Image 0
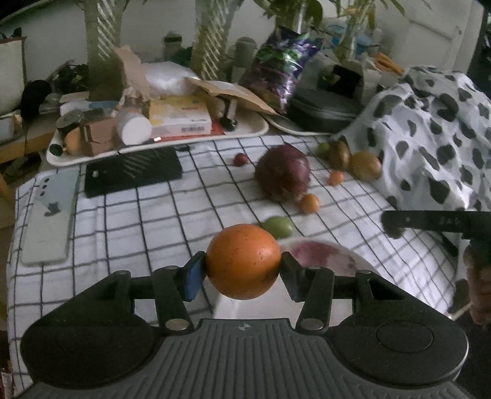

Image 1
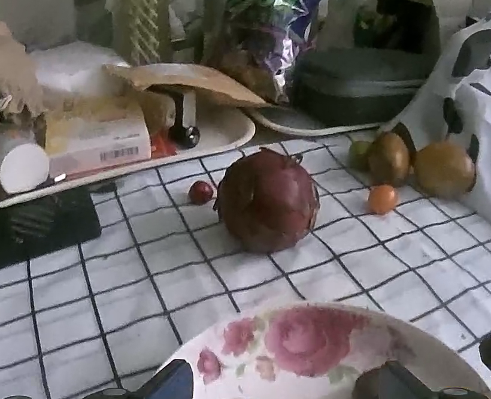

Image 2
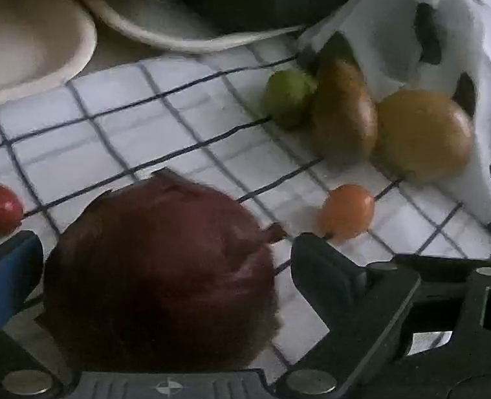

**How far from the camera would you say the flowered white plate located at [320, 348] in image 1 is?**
From where the picture was taken, the flowered white plate located at [320, 348] in image 1 is about 25.9 cm away.

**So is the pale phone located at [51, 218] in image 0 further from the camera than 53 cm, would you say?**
no

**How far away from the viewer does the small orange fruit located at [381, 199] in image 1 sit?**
Measured from the camera, the small orange fruit located at [381, 199] in image 1 is 39.6 cm away.

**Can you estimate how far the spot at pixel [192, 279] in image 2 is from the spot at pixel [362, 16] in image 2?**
The distance of the spot at pixel [362, 16] in image 2 from the spot at pixel [192, 279] in image 2 is about 27.4 cm.

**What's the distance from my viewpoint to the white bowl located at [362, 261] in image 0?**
Seen from the camera, the white bowl located at [362, 261] in image 0 lies at a depth of 23.5 cm.

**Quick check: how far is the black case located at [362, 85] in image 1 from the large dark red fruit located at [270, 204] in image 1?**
A straight line from the black case located at [362, 85] in image 1 to the large dark red fruit located at [270, 204] in image 1 would be 25.6 cm long.

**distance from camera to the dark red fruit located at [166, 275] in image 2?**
The dark red fruit located at [166, 275] in image 2 sits 11.7 cm from the camera.

